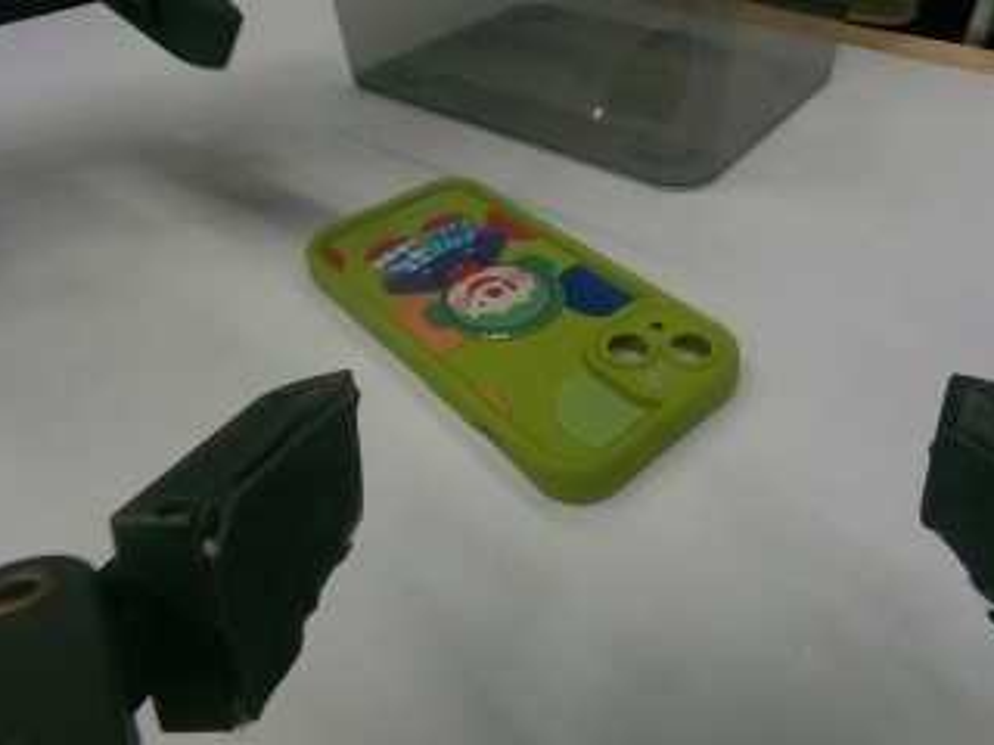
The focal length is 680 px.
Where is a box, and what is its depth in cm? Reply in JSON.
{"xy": [644, 85], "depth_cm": 26.1}
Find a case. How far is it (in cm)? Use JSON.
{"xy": [576, 364], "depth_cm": 19.8}
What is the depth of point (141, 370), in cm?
21.8
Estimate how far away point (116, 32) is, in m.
0.454
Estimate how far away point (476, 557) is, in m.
0.166
